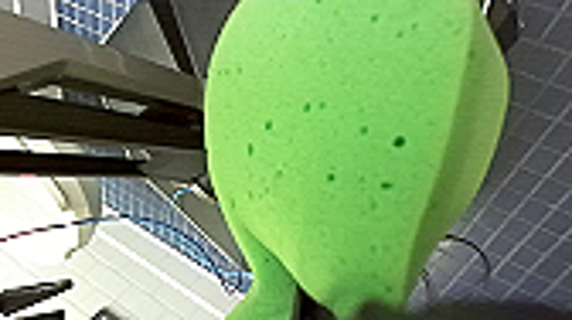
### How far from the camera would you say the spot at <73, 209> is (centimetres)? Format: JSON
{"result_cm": 58.6}

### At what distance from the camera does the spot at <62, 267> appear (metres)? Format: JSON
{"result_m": 1.041}

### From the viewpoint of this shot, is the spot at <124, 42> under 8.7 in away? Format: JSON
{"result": false}

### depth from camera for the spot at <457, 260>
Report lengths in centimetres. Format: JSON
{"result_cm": 73.0}

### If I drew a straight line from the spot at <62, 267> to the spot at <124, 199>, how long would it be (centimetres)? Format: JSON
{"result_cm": 30.3}

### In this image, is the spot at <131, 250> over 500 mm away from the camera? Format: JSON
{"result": true}

